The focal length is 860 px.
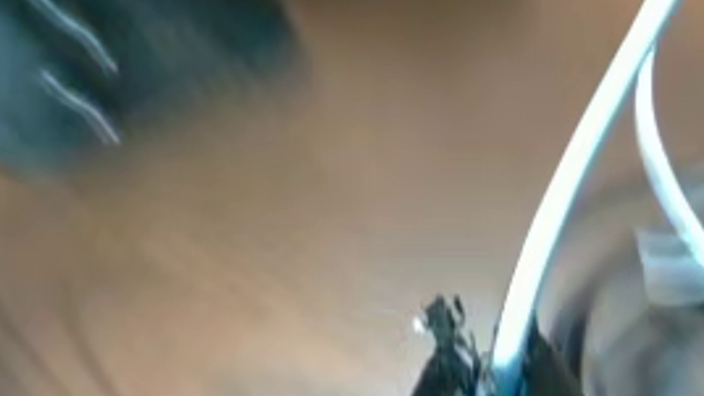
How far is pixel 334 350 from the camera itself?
37.1 cm

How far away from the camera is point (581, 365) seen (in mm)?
317

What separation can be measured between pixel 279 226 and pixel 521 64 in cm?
13.1

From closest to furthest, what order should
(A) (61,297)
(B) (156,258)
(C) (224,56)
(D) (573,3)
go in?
1. (C) (224,56)
2. (D) (573,3)
3. (B) (156,258)
4. (A) (61,297)

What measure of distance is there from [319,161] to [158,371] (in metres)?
0.124

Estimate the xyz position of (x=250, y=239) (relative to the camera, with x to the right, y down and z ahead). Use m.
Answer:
(-0.044, 0.018, 0.398)

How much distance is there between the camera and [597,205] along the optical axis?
0.319 metres

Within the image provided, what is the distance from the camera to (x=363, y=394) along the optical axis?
362mm

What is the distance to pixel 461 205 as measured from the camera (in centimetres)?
34.8

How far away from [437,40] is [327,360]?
0.143 m

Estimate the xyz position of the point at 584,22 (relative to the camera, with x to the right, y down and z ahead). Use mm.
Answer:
(93, -70, 328)

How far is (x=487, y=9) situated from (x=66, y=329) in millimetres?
260

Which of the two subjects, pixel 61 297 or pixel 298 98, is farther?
pixel 61 297

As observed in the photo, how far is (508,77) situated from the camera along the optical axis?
1.123ft

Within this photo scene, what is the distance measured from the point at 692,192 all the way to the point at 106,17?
0.677 feet

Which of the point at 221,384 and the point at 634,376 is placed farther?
the point at 221,384

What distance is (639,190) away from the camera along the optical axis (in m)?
0.311

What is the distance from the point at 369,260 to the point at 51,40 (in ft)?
0.558

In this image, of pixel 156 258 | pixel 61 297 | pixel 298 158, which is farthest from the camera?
pixel 61 297

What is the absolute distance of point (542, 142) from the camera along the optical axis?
1.091ft

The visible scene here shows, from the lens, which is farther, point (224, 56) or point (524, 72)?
point (524, 72)

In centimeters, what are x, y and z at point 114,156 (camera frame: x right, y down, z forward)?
(-11.6, -2.2, 44.5)

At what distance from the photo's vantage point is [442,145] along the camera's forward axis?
1.162 feet
